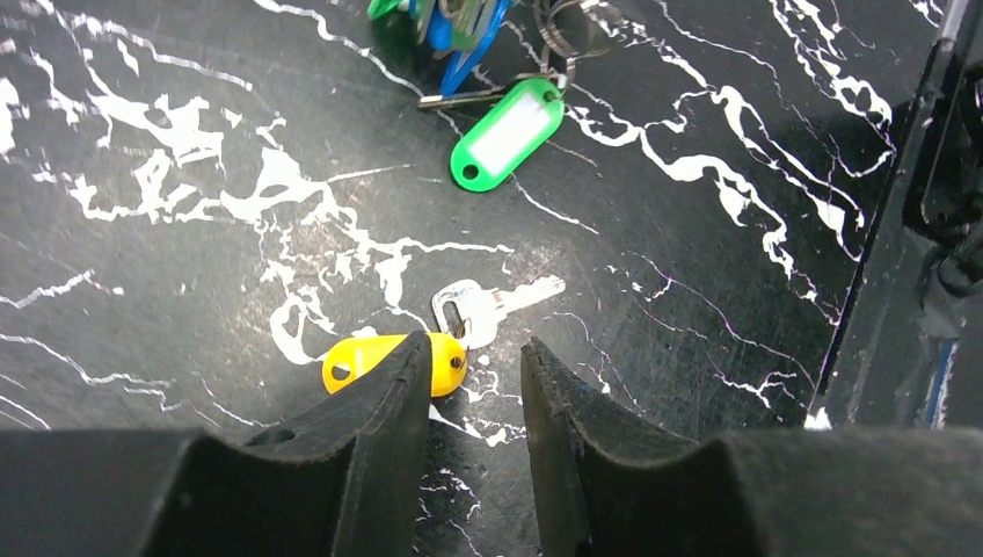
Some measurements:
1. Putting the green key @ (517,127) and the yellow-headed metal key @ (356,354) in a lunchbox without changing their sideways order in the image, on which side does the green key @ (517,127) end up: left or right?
right
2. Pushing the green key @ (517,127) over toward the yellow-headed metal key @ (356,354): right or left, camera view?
left
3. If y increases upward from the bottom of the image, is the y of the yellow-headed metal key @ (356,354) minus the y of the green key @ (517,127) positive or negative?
negative
